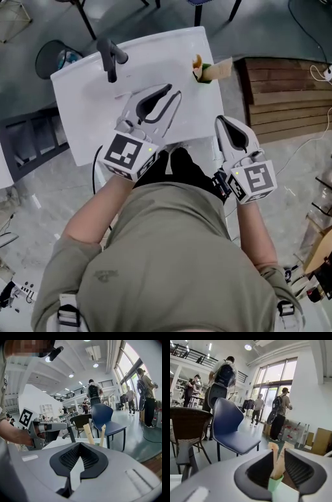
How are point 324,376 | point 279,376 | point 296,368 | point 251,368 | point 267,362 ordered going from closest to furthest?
point 324,376, point 296,368, point 279,376, point 267,362, point 251,368

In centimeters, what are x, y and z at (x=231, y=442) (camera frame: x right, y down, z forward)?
(-18.7, 19.6, 67.2)

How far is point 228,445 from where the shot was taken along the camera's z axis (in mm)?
616

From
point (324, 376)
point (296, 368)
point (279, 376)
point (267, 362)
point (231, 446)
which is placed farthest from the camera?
point (267, 362)

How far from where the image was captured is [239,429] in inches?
102.42

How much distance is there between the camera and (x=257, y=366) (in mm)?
4672

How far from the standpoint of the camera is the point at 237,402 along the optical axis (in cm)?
568.7

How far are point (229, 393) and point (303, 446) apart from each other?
7.53 m

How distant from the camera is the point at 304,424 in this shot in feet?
5.12

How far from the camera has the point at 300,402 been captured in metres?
2.06

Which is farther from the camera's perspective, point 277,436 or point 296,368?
point 296,368

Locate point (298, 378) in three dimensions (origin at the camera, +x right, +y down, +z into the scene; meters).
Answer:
(1.881, -1.872, 2.123)

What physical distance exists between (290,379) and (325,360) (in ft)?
6.63

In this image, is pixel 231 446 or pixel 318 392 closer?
pixel 231 446

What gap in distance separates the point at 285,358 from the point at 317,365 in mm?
3182

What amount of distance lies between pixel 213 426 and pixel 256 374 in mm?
5503

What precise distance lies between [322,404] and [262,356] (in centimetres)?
485.4

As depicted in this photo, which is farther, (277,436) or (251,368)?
(251,368)

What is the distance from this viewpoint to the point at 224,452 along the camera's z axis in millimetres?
1144

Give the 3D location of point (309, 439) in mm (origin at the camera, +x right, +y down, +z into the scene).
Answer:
(1882, 681, 1700)

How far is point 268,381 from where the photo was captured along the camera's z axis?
3.97 metres

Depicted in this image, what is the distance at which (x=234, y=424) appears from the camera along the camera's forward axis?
3.059ft

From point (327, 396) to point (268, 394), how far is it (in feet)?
10.21
